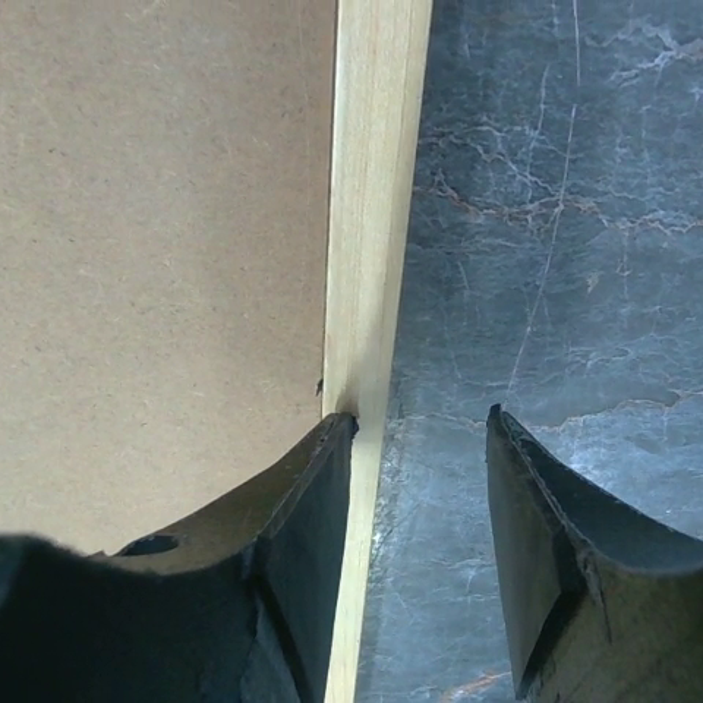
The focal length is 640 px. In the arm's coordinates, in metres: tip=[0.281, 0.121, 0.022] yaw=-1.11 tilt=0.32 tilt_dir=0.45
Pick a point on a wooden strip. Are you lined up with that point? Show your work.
Wooden strip: pixel (374, 62)
Going straight down, the gripper lands at: (418, 381)
Error right in the picture ≈ -0.007 m
Error up in the picture ≈ 0.077 m
Picture right, in the arm's axes = (cos(yaw), sin(yaw)) = (cos(-1.11), sin(-1.11)) = (0.445, -0.896)
Picture up, in the arm's axes = (-sin(yaw), cos(yaw)) = (0.896, 0.445)
Move = error right × picture right + error up × picture up = -0.007 × (0.445, -0.896) + 0.077 × (0.896, 0.445) = (0.066, 0.041) m
Target = tip + move = (0.281, 0.121) + (0.066, 0.041) = (0.347, 0.162) m
Distance to move = √(0.066² + 0.041²) = 0.078 m
Lined up (within 0.02 m)? 0.078 ≥ 0.02, so no
